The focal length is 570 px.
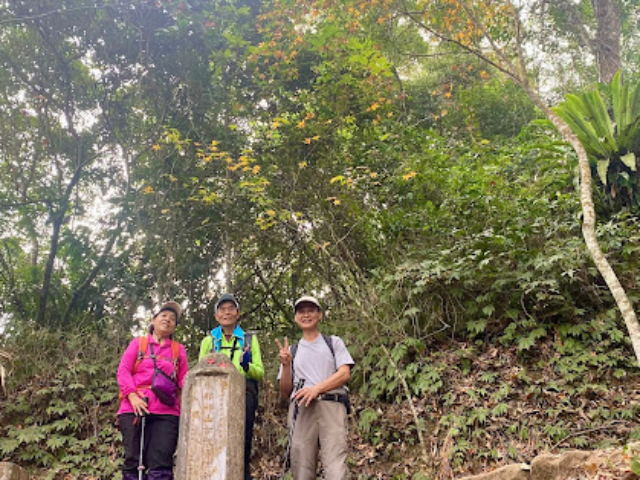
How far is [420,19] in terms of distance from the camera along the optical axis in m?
8.99

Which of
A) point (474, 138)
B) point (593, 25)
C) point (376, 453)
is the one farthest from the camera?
point (593, 25)

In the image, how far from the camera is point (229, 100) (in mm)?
9614

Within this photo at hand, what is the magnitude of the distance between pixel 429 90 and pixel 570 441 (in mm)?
8159

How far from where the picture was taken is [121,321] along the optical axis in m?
8.45

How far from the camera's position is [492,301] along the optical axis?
6.18 m

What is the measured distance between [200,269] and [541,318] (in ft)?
16.8

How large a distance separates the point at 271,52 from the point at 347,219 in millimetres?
3244

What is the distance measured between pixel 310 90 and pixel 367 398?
554 centimetres

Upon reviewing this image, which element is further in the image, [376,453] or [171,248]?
[171,248]

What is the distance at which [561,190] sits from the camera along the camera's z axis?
7.24 m

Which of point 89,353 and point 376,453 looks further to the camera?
point 89,353

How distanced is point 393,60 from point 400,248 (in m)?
4.49

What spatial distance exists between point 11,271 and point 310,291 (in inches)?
182

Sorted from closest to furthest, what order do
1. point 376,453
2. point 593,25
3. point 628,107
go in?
point 376,453 < point 628,107 < point 593,25

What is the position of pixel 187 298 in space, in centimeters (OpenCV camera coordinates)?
(-208, 91, 884)

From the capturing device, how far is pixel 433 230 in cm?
729

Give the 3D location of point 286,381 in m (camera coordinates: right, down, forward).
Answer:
(-0.29, 1.22, 4.95)

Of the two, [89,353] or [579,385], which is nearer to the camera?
[579,385]

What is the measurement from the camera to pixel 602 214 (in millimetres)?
7070

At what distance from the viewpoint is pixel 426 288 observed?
21.2 feet

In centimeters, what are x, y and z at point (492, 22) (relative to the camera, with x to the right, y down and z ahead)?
(278, -351, 917)

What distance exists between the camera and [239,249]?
29.6 feet
